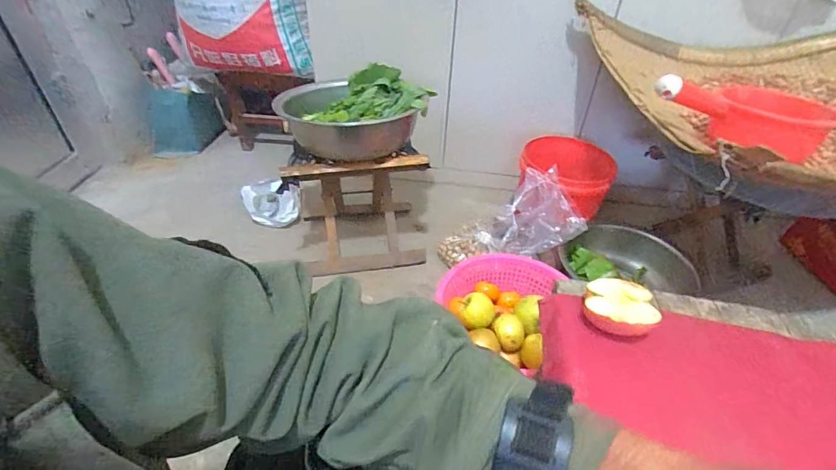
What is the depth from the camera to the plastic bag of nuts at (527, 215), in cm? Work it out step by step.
Opposite edges: (444, 263), (565, 195)
Real size across the line of sight ≈ 35.1 cm
Size in the image = √((565 − 444)² + (263 − 195)²) = 139 px
Focal length ≈ 430 px
Depth = focal length × real size ÷ size in the image = 430 × 35.1 ÷ 139 = 108.6 cm
